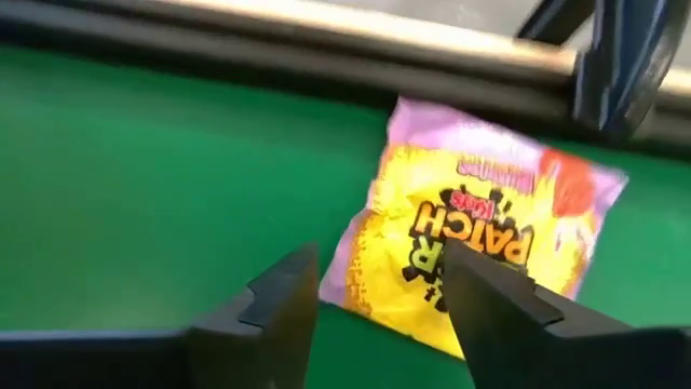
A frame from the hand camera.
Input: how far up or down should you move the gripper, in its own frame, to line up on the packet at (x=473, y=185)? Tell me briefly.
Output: Roughly 17 millimetres up.
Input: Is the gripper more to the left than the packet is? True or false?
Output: True.
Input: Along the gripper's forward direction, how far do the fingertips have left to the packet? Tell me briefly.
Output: About 16 millimetres, forward only.
